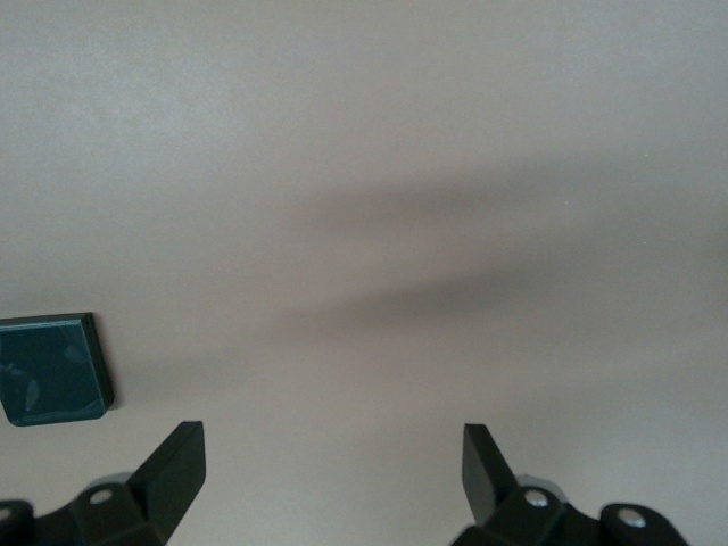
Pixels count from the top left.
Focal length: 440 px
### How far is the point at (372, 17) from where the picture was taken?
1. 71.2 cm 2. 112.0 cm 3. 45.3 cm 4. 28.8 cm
4

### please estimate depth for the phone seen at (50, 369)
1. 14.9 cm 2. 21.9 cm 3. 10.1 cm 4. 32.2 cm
4

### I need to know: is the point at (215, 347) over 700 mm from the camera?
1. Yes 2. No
2

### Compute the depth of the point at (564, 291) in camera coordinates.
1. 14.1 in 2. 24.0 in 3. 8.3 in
1

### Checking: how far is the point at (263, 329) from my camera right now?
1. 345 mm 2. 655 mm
1

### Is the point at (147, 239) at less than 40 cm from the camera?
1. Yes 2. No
1

